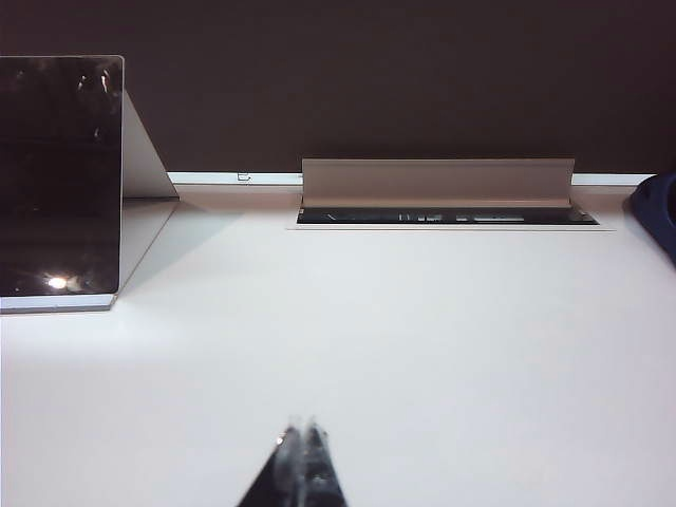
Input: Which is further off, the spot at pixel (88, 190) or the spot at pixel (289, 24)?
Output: The spot at pixel (289, 24)
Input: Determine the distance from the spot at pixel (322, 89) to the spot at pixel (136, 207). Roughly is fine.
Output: 30 cm
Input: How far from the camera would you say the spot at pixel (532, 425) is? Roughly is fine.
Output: 31 cm
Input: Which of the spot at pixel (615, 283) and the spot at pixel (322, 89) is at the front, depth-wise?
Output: The spot at pixel (615, 283)
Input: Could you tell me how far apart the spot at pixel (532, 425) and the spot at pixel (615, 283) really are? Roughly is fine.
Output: 23 cm
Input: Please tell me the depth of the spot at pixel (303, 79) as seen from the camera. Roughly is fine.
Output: 64 cm
